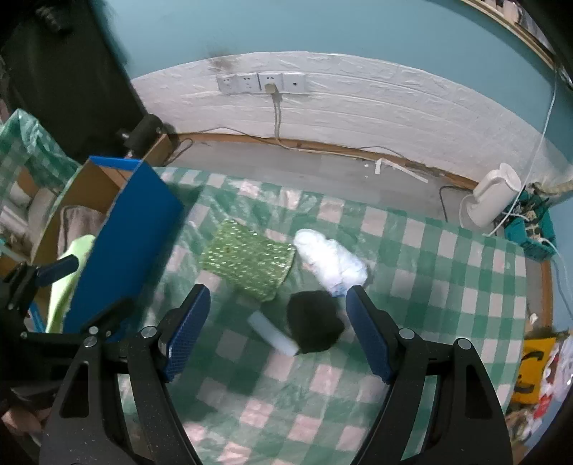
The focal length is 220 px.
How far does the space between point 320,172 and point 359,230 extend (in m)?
0.571

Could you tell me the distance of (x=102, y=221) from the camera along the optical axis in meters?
0.324

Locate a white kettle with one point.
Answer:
(491, 200)

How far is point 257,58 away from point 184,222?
60.8 cm

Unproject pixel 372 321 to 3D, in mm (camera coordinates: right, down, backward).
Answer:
(39, 37, -79)

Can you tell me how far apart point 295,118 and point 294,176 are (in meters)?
0.224

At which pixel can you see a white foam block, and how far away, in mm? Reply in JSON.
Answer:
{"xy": [274, 333], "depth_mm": 229}

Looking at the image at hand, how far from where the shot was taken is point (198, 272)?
0.269 meters

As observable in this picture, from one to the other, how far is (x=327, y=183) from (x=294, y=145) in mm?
228

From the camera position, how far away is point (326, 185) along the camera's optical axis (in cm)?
76.7

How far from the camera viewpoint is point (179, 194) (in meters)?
0.334

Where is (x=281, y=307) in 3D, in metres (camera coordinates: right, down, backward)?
(0.005, 0.091, -0.252)

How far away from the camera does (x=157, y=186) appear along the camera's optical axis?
0.856 feet

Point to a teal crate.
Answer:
(534, 229)

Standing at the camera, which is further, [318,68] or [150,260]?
[318,68]

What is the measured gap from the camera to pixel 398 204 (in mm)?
697

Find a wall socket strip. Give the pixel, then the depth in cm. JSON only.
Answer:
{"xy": [261, 82], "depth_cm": 63.6}

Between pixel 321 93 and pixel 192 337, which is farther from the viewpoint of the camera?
pixel 321 93

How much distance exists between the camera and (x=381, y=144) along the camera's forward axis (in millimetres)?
715

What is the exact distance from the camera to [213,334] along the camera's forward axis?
0.239m

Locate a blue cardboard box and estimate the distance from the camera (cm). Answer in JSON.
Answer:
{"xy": [124, 243], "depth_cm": 22.7}

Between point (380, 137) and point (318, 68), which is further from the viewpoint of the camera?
point (380, 137)
